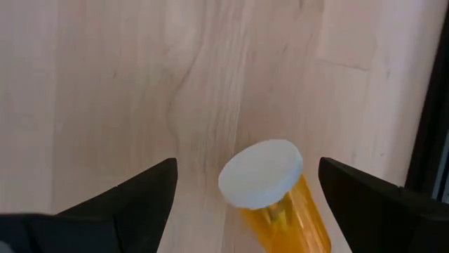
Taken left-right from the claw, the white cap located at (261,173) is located 7 millimetres to the right.
